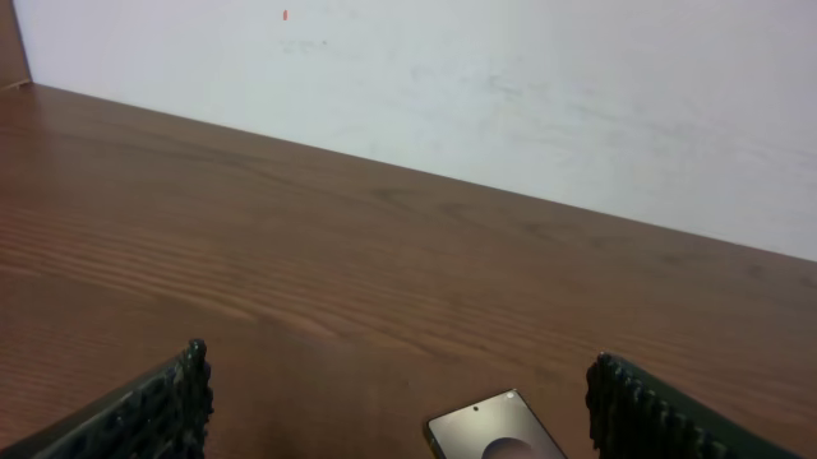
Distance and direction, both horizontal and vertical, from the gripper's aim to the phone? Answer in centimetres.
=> Right 5.3 centimeters and down 16.1 centimeters
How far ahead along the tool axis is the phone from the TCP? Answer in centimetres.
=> 11.3 centimeters
